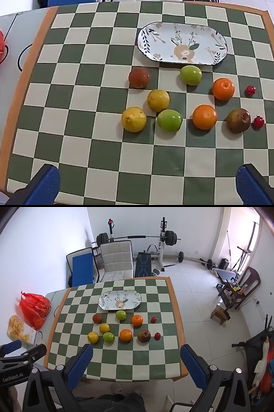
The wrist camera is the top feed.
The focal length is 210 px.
How wide does the hand have to open to take the lemon located at (158, 100)? Tell me briefly. My estimate is 60 mm.
Please check if the dark red-brown fruit located at (139, 78)'s width goes beyond 39 mm. Yes
How far does the oval floral plate located at (182, 44) lie from the point of view of this shot? Tell me briefly. Looks like 644 mm.
